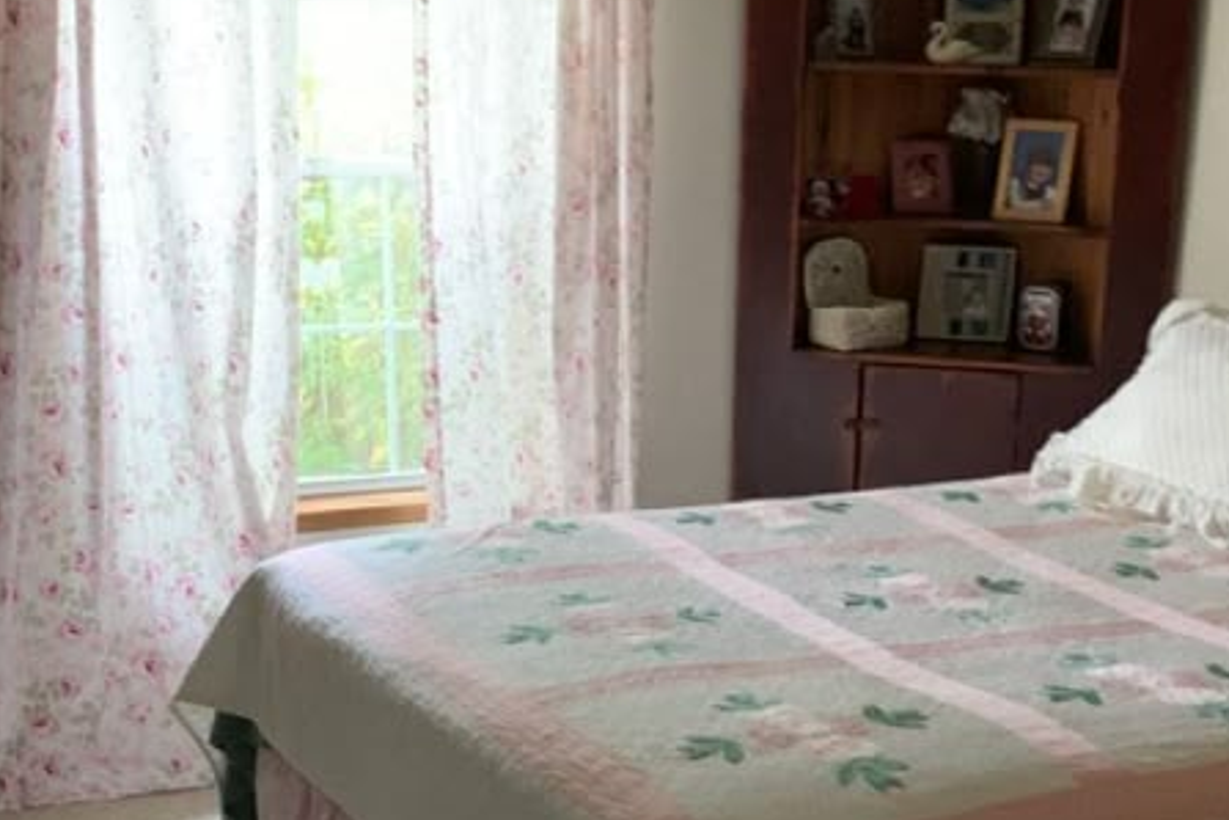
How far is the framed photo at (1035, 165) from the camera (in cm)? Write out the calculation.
Opposite edges: (1035, 118), (1035, 224)
True span ≈ 23.7 cm
Apparent span = 224 - 118 = 106 px
Focal length ≈ 1930 px
Depth = focal length · true span / apparent span = 1930 · 23.7 / 106 = 431.5 cm
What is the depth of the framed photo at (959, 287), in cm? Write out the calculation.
Opposite edges: (964, 240), (964, 348)
True span ≈ 25.1 cm
Apparent span = 348 - 240 = 108 px
Depth = focal length · true span / apparent span = 1930 · 25.1 / 108 = 448.5 cm
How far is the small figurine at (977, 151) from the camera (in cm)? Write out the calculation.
Opposite edges: (984, 81), (960, 218)
True span ≈ 32.2 cm
Apparent span = √((984 - 960)² + (218 - 81)²) = 139 px
Depth = focal length · true span / apparent span = 1930 · 32.2 / 139 = 447.1 cm
